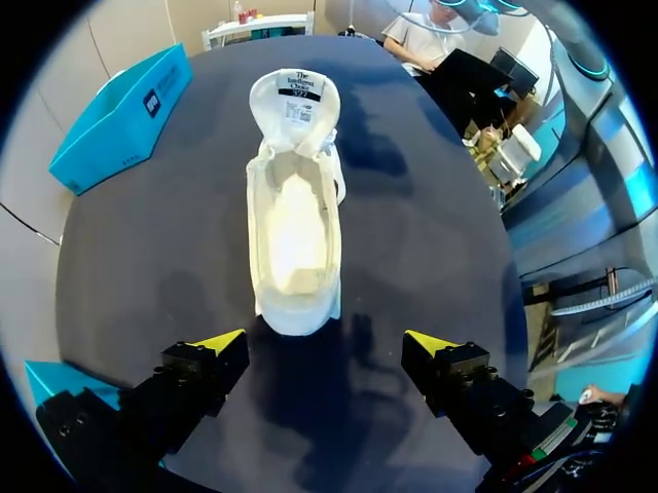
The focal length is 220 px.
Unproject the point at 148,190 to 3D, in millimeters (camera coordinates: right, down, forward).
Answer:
(-302, -103, 265)

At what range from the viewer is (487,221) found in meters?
0.30

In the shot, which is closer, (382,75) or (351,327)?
(351,327)

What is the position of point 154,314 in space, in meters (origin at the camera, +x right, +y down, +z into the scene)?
(-0.228, 0.084, 0.211)

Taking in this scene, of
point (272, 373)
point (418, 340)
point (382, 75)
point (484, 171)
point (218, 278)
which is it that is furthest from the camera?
point (484, 171)

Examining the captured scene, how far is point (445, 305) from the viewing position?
25.0cm

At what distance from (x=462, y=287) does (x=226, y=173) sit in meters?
0.38

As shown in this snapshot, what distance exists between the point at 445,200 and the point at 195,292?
0.38m

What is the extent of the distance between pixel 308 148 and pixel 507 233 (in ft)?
1.23

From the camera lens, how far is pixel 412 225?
0.921 feet

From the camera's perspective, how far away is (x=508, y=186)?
53.85 inches

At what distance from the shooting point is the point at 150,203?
25.8cm

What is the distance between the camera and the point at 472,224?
0.963ft

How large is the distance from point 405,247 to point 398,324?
0.323 feet

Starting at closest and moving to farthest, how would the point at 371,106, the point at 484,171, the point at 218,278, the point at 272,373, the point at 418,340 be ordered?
the point at 418,340
the point at 272,373
the point at 218,278
the point at 371,106
the point at 484,171

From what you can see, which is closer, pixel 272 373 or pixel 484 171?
pixel 272 373

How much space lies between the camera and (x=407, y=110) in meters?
0.37

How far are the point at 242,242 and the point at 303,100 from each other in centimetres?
17.8

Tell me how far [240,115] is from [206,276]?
0.987 feet

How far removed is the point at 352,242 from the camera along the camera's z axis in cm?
26.5

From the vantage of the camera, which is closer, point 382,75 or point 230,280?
point 230,280

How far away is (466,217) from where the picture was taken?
0.30 meters

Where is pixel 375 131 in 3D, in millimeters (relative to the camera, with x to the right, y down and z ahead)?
(85, -210, 334)
